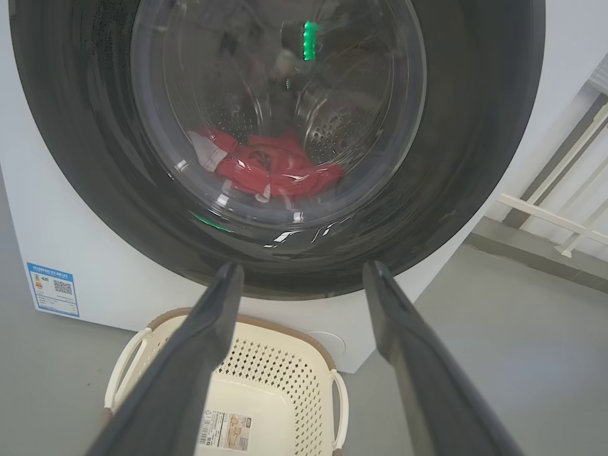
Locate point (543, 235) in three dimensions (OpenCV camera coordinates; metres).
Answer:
(1.275, 0.040, 1.598)

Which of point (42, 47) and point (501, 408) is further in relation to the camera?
point (501, 408)

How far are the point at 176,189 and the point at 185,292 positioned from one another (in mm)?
186

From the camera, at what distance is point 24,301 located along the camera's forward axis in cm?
54.1

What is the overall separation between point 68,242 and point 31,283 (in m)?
0.13

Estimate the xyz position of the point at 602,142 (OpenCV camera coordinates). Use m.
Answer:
(1.250, -0.359, 1.248)

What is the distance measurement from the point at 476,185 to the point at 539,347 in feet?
3.21

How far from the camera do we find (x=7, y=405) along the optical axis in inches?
16.09

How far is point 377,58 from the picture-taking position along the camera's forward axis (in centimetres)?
34.7

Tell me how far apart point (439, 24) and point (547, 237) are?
5.847 feet

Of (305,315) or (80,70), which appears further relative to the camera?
(305,315)

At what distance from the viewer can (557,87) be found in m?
0.33

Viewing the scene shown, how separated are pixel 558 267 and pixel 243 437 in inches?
65.96

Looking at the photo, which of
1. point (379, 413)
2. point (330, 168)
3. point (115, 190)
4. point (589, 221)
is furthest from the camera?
point (589, 221)

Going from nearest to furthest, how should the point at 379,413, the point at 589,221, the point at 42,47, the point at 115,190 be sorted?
1. the point at 42,47
2. the point at 115,190
3. the point at 379,413
4. the point at 589,221

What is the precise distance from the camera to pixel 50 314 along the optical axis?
53.7 centimetres

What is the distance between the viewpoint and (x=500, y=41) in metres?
0.27

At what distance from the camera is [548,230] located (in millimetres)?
1573

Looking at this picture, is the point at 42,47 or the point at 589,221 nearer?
the point at 42,47

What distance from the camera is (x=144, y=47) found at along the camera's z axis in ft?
1.05

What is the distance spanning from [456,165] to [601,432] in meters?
0.97

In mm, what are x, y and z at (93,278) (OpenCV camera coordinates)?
(-327, 80, 466)

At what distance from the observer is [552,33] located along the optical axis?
297mm
